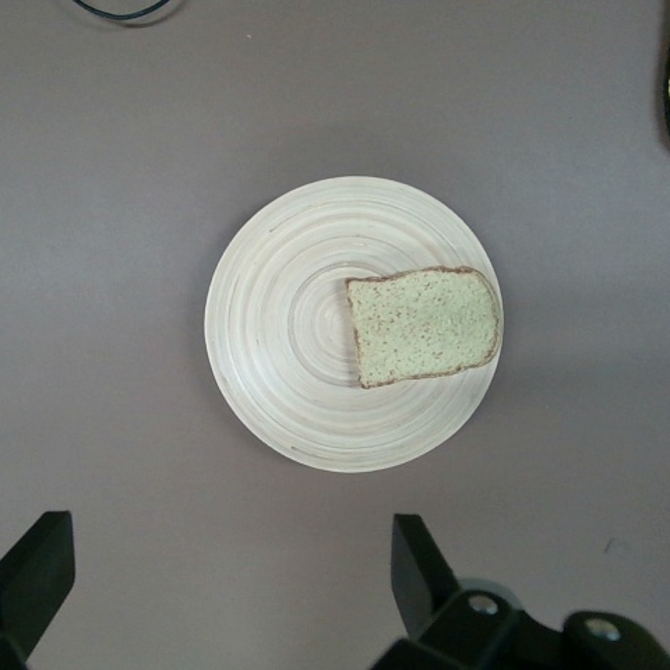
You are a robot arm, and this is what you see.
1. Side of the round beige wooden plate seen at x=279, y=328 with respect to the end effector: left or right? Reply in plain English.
Right, I think.
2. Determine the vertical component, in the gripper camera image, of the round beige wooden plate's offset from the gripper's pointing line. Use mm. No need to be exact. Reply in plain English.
It's 39 mm up.
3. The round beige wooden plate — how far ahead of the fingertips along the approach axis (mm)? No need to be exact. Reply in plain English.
421 mm or so.
